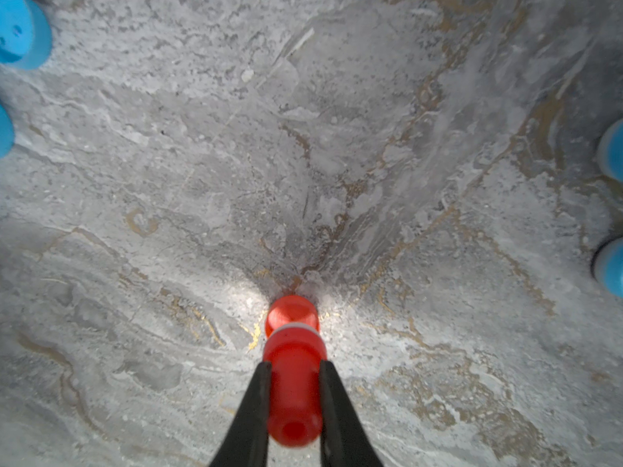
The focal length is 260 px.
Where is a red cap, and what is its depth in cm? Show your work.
Position in the image: (290, 314)
Edges: (266, 317), (317, 312)
Size in pixels = sqrt((317 - 266)^2 + (317 - 312)^2) = 51 px
Actual size ≈ 2.4 cm
Depth = focal length * actual size / size in pixels = 260 * 2.4 / 51 = 12.2 cm
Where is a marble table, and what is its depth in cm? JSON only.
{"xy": [421, 364], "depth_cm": 13.6}
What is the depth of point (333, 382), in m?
0.081
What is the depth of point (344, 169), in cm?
11.6
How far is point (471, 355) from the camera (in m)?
0.135
